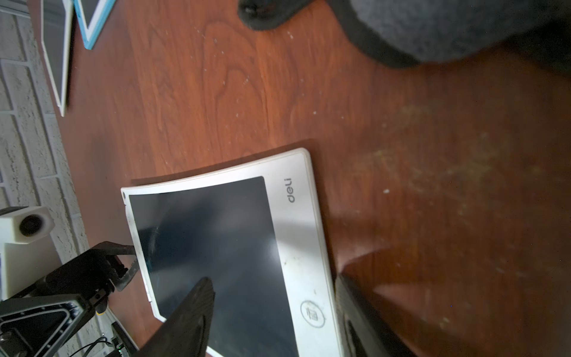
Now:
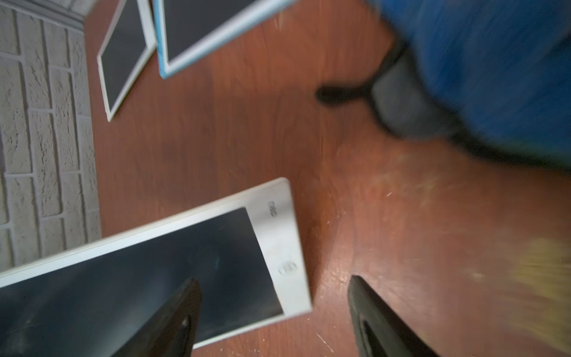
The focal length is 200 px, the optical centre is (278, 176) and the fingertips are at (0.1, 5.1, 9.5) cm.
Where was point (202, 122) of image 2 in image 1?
[131, 100]
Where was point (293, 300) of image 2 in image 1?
out of view
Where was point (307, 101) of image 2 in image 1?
[237, 34]
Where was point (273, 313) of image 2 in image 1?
out of view
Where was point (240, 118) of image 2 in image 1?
[164, 83]
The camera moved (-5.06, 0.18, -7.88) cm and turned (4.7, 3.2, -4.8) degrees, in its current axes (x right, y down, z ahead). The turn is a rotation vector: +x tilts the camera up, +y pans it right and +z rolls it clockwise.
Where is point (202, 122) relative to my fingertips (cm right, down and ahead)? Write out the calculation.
Same point in image 1: (131, 100)
Lens distortion: small
Without the rotation = (131, 100) rotated by (-4.7, -3.2, 4.8) degrees = (124, 103)
Disparity in x = 124 - 202 = -78 px
Pixels from centre = 124 - 278 = -154 px
Depth = (focal length * move right - pixels from centre * move ahead) / disparity = (200 * (-5.06) - (-154) * (-7.88)) / (-78) = (-1012 - 1213.52) / (-78) = -2225.52 / (-78) = 28.5 cm
Right of the camera: about -10.9 cm
Down from the camera: about -7.2 cm
From the fingertips = (right, down, depth) - fingertips = (-10.9, -7.2, 28.5) - (0.1, 5.1, 9.5) = (-11.0, -12.3, 19.0) cm
Between the fingers? no
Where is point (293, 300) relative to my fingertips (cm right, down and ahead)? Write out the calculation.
Same point in image 1: out of view, so can't triangulate
Depth: about 18.4 cm
Right of the camera: about 1.4 cm
Down from the camera: about 10.6 cm
From the fingertips = (right, down, depth) - fingertips = (1.4, 10.6, 18.4) - (0.1, 5.1, 9.5) = (1.3, 5.5, 8.9) cm
Between the fingers? no
